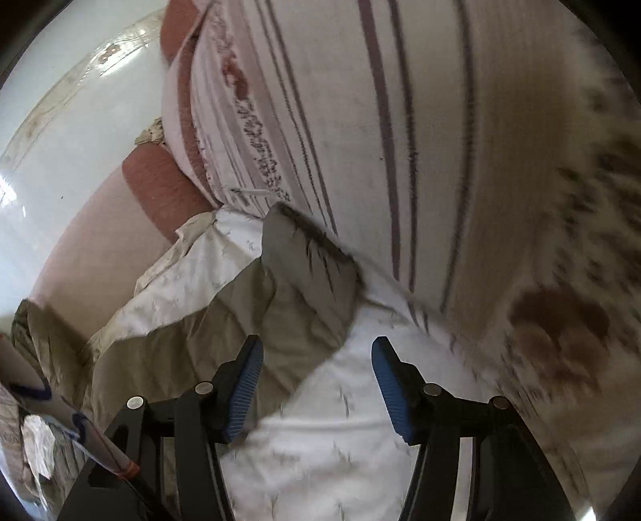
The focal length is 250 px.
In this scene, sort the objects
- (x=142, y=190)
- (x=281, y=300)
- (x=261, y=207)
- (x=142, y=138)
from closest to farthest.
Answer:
(x=281, y=300), (x=261, y=207), (x=142, y=190), (x=142, y=138)

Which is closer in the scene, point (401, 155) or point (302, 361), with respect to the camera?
point (401, 155)

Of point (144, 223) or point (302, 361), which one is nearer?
point (302, 361)

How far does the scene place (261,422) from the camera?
0.632ft

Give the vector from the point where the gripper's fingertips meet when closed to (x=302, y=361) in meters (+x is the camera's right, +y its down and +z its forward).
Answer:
(-0.014, 0.036, 0.072)

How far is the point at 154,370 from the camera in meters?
0.204

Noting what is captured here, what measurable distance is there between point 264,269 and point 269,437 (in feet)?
0.556

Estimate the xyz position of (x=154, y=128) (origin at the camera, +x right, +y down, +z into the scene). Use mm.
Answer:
(-435, -396, 464)

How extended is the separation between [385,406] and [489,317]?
0.114m

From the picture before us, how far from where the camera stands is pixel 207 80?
0.650 feet

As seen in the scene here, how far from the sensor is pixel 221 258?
1.120 ft

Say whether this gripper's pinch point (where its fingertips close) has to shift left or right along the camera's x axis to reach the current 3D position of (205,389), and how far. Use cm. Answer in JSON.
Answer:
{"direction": "left", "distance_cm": 3.8}

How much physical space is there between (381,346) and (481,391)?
11.5 centimetres

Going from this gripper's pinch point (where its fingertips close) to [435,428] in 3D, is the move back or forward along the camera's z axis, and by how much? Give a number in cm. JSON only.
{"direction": "back", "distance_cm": 7.8}

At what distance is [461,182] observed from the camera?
67 millimetres

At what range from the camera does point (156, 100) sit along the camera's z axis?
443mm

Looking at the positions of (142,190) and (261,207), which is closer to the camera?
(261,207)

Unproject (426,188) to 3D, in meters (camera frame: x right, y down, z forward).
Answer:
(0.042, -0.034, 0.083)

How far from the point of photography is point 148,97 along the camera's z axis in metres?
0.423

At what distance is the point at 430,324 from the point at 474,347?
0.035 m

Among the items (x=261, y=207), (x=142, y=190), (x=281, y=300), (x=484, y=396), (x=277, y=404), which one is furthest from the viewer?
(x=142, y=190)

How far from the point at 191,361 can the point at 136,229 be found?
319 mm

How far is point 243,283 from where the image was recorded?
0.865 feet

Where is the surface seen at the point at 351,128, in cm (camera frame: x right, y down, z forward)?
(1.6, -6.7, 9.6)

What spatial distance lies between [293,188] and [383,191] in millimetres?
109

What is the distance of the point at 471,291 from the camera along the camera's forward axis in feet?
0.303

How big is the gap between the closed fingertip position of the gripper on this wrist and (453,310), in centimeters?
7.4
